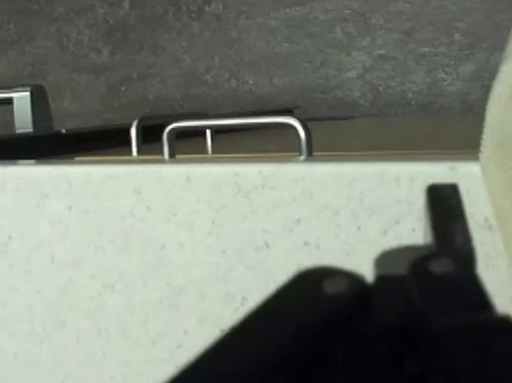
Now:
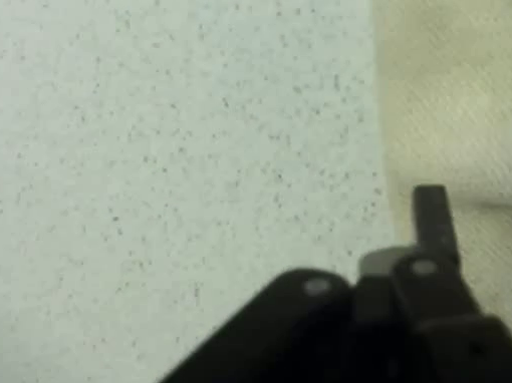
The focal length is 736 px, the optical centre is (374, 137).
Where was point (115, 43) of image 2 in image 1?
hidden
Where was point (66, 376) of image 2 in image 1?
out of view
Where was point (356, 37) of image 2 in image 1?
out of view
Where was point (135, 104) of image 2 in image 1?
out of view
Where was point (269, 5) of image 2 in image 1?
hidden
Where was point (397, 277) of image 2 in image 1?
on the gripper
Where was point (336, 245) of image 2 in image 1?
out of view
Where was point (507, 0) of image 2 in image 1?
out of view
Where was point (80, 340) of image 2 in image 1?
out of view
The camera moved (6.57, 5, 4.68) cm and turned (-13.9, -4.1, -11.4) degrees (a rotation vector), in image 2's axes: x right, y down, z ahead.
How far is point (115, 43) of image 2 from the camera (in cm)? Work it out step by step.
Match in image 1: hidden, so can't triangulate
Estimated depth ≈ 29.2 cm
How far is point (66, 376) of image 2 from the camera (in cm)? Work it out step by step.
Match in image 1: out of view, so can't triangulate
Estimated depth ≈ 35.6 cm
